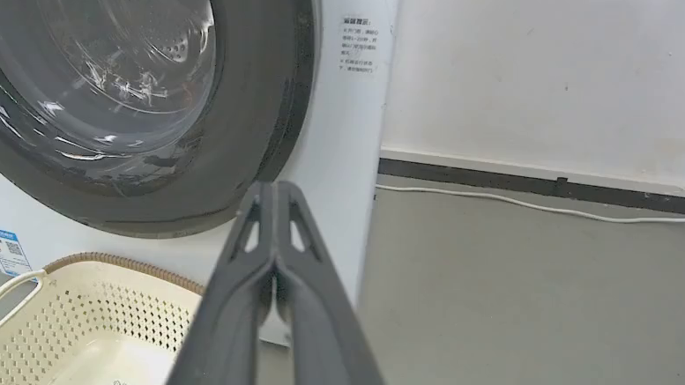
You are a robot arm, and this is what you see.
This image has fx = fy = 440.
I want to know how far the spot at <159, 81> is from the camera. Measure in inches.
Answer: 17.9
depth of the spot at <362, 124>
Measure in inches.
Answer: 16.3
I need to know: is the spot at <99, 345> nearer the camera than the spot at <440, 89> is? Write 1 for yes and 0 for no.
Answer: 1
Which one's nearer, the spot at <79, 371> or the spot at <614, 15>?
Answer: spot at <79, 371>
